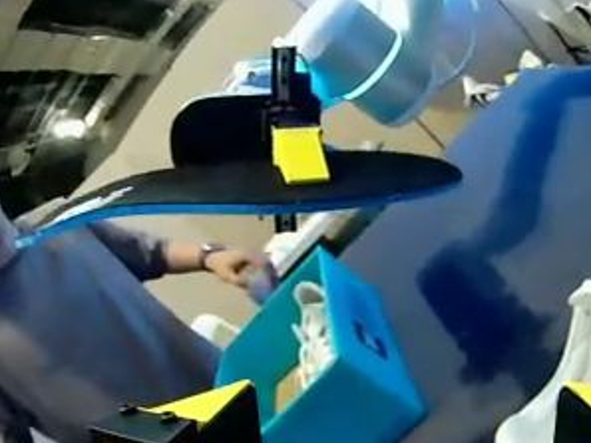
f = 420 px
### How much is the distance from the spot at pixel <333, 414> to the spot at pixel <84, 38> in mm?
5362 millimeters

### How much is the distance from the insole at pixel <275, 181> to the spot at pixel <408, 219> in mm?
727 millimeters

### How much is the distance from the spot at pixel <241, 390> to the spot at pixel <538, 116> in mm?
823 millimeters

### How much is the distance from the spot at pixel <229, 293> to the spot at pixel <476, 106> in mm?
1812 millimeters

